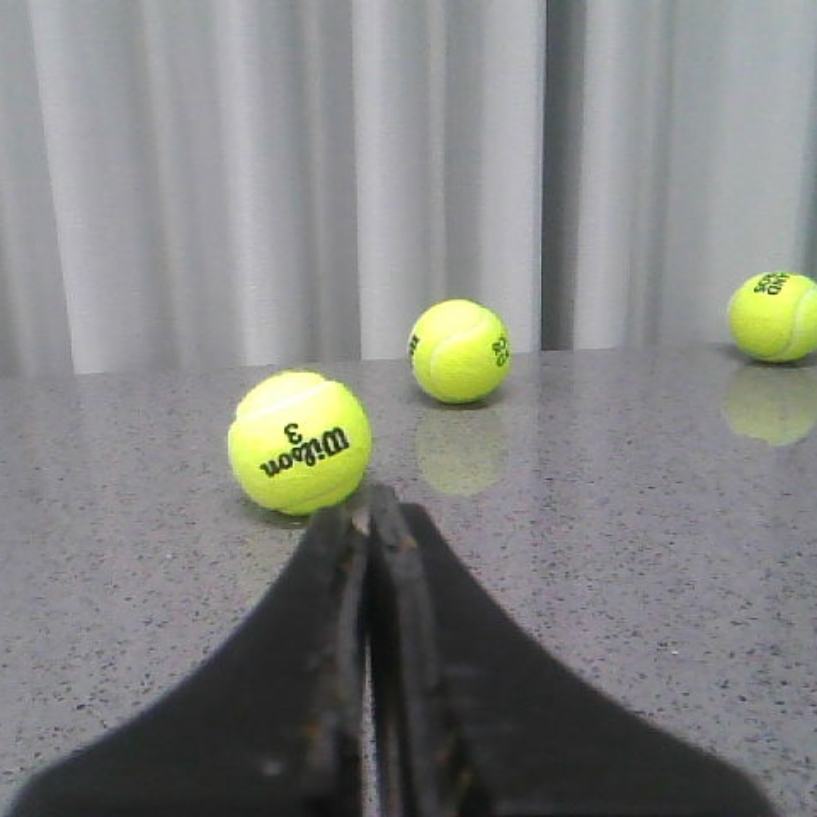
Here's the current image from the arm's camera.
Side to side, the width of the tennis ball at pixel x=300, y=429 is about six centimetres.
The distance from the camera to the tennis ball at pixel x=300, y=429 is thirty-seven centimetres.
